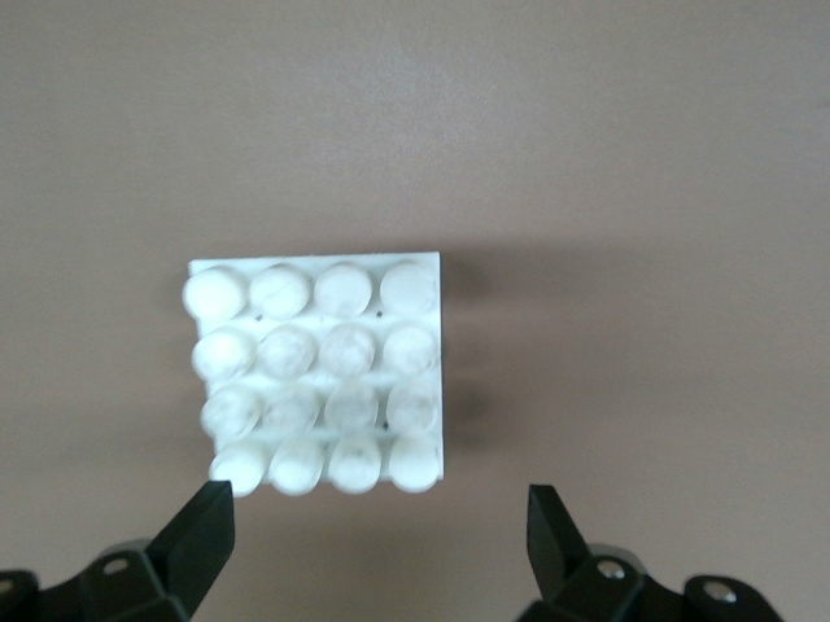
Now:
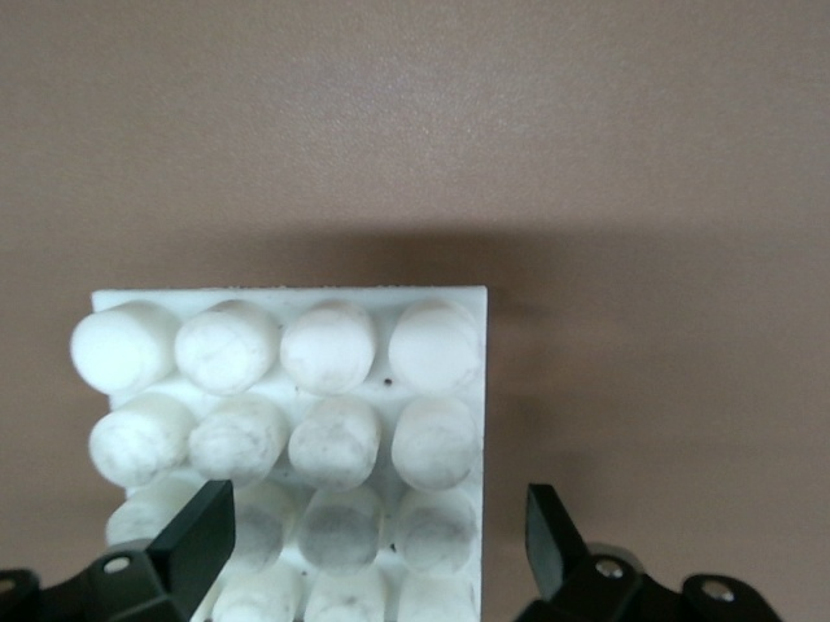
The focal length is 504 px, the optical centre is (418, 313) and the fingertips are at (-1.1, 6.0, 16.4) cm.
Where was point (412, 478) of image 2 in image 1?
[396, 369]
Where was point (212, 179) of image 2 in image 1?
[266, 186]
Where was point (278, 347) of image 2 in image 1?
[312, 291]
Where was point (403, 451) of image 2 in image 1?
[390, 353]
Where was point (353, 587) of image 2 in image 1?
[361, 442]
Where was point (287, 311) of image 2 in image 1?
[315, 269]
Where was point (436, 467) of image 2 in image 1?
[410, 360]
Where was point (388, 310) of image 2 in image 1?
[378, 268]
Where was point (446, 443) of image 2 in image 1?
[416, 345]
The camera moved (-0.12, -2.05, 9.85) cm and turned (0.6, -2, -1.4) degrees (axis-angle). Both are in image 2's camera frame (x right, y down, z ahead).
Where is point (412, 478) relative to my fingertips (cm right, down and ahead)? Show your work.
Same point in image 1: (396, 369)
Lens distortion: small
Corrected for the turn = (396, 369) rotated by (-0.6, 2, 1.4) degrees = (412, 374)
Disparity in y = 374 - 478 = -104 px
Pixels from centre = 374 - 313 = 61 px
Depth = (focal length * move down - pixels from centre * move ahead) / disparity = (504 * (-2.05) - 61 * 9.85) / (-104) = (-1033.2 - 600.85) / (-104) = -1634.05 / (-104) = 15.7 cm
Right of the camera = (x - centre x) * depth / focal length = (412 - 418) * 15.7 / 504 = -0.2 cm
Down from the camera = (y - centre y) * depth / focal length = (478 - 313) * 15.7 / 504 = 5.1 cm
From the fingertips = (right, down, depth) - fingertips = (-0.2, 5.1, 15.7) - (-1.1, 6.0, 16.4) = (0.9, -0.9, -0.7) cm
Would the fingertips close on that exact spot? yes
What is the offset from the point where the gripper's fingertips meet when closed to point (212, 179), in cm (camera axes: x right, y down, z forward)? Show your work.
Same point in image 1: (266, 186)
Lens distortion: small
Corrected for the turn = (266, 186) rotated by (-0.6, 2, 1.4) degrees = (288, 189)
Disparity in x = 288 - 212 = 76 px
Pixels from centre = 288 - 418 = -130 px
Depth = (focal length * move right - pixels from centre * move ahead) / disparity = (504 * (-0.12) - (-130) * 9.85) / 76 = (-60.48 - (-1280.5)) / 76 = 1220.02 / 76 = 16.1 cm
Right of the camera = (x - centre x) * depth / focal length = (212 - 418) * 16.1 / 504 = -6.6 cm
Down from the camera = (y - centre y) * depth / focal length = (179 - 313) * 16.1 / 504 = -4.3 cm
From the fingertips = (right, down, depth) - fingertips = (-6.6, -4.3, 16.1) - (-1.1, 6.0, 16.4) = (-5.5, -10.3, -0.3) cm
Would the fingertips close on that exact spot? no
